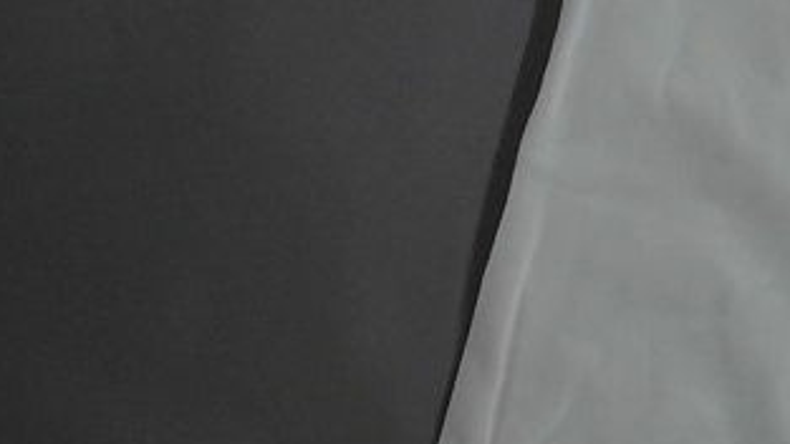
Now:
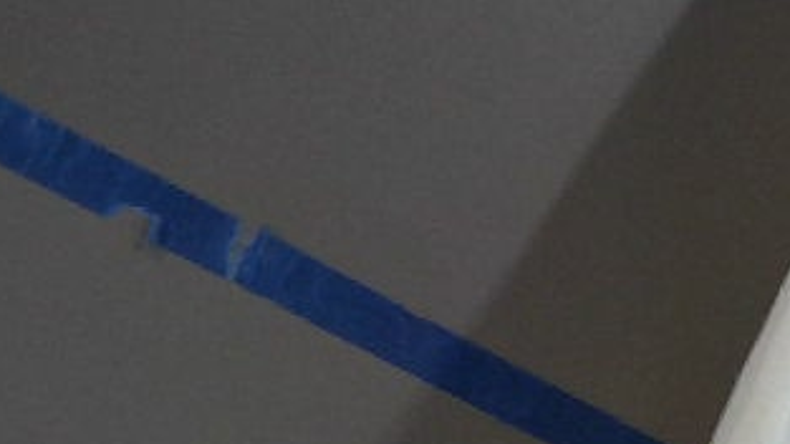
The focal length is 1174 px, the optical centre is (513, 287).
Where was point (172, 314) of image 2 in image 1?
out of view
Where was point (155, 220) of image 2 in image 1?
out of view
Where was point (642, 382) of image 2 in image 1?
out of view
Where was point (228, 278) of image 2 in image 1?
out of view
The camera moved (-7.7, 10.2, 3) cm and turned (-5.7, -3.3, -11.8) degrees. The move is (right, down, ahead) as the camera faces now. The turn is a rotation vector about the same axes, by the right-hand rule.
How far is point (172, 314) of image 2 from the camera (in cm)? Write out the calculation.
In image 1: out of view, so can't triangulate
Depth by eye: about 19.4 cm
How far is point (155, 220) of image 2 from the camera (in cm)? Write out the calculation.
In image 1: out of view, so can't triangulate
Depth by eye: about 19.1 cm
